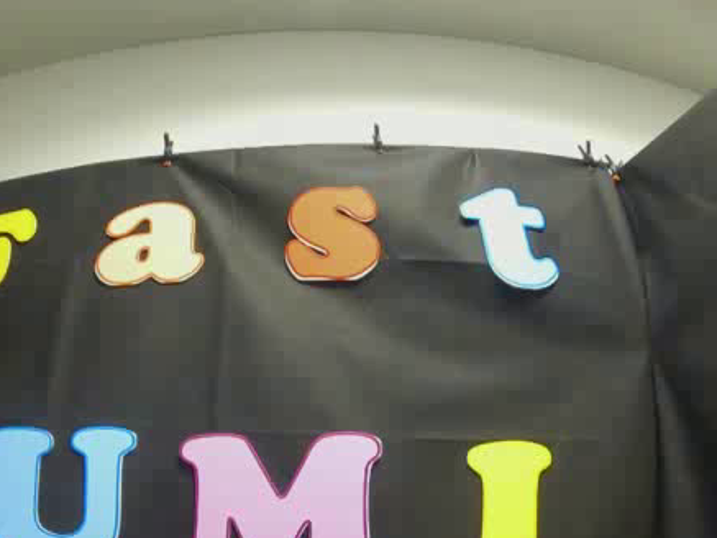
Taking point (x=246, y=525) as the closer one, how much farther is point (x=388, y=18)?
about 1611 mm
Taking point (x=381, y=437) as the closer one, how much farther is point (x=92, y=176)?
about 370 mm
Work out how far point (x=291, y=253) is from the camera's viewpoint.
about 1152 mm
